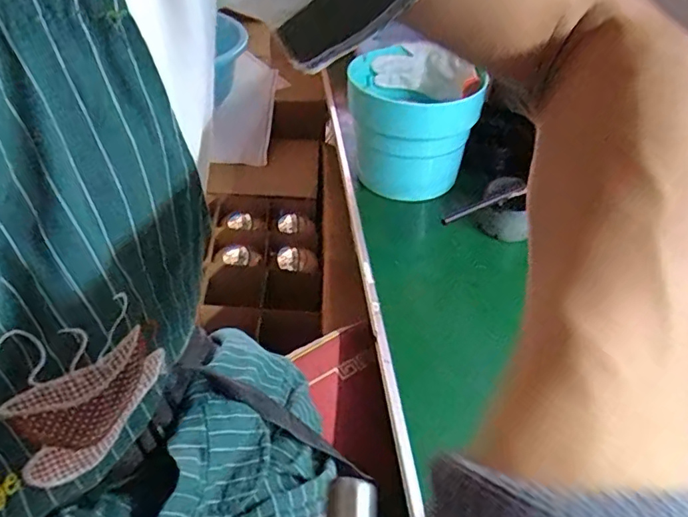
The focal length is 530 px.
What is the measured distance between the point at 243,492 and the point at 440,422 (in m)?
0.563

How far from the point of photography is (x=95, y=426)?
24.1 centimetres

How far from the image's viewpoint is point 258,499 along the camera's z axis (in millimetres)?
365

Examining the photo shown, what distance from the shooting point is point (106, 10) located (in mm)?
164

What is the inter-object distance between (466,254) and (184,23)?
632 millimetres

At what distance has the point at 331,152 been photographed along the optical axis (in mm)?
1159

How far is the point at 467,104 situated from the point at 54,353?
61.9cm

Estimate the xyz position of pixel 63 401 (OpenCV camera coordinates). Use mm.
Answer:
(-122, 62, 228)

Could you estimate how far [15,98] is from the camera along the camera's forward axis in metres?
0.161

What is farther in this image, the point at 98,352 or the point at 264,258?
the point at 264,258

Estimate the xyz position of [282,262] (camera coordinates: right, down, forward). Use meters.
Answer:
(-0.120, 0.007, 1.023)

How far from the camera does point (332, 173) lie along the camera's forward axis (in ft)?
3.622

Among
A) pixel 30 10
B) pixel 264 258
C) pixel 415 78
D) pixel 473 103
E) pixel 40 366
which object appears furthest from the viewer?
pixel 264 258

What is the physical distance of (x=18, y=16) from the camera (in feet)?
0.501

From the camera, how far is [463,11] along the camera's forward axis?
278 mm

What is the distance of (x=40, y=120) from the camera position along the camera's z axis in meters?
0.167

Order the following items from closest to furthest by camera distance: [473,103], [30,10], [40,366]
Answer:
[30,10] → [40,366] → [473,103]

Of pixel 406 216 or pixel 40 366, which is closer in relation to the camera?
pixel 40 366

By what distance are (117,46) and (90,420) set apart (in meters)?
0.162

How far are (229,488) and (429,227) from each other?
1.802ft

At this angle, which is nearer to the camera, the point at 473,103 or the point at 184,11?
the point at 184,11

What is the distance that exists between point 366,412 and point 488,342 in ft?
0.866

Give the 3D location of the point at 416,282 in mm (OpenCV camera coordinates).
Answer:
(119, 38, 856)
